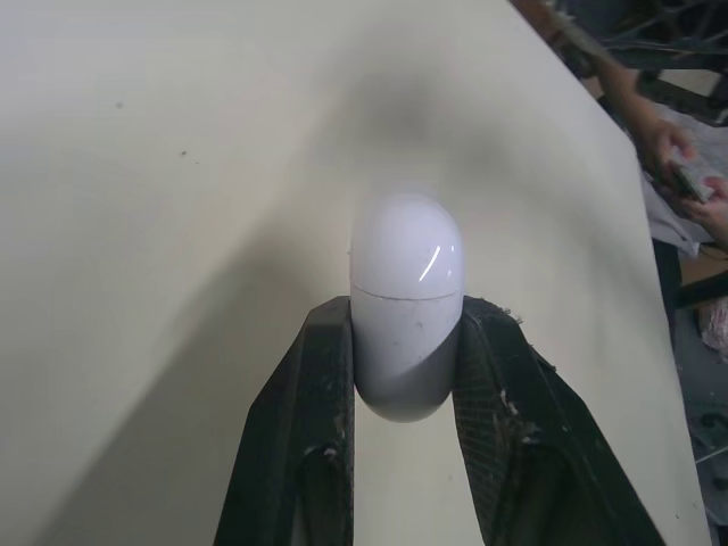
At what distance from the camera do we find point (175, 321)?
112 mm

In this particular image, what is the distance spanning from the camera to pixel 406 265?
73mm

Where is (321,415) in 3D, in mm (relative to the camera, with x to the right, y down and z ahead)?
(-6, 20, 63)

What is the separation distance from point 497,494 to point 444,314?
0.092ft

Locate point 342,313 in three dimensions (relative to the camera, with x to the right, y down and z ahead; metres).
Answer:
(-0.004, 0.007, 0.079)

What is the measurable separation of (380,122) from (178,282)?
0.457 feet

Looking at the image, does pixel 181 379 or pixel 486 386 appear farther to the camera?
pixel 181 379

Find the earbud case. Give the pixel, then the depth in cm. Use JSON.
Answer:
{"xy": [406, 286], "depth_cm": 7.4}

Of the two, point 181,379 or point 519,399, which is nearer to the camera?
point 519,399

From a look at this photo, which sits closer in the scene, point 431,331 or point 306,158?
point 431,331

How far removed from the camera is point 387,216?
7.6cm

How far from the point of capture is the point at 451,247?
0.076 m

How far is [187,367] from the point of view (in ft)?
0.354

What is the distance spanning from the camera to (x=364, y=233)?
7.7 cm

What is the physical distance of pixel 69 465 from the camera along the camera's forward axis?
8.8cm

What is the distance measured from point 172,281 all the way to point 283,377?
6.3 centimetres

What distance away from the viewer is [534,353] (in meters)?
0.070
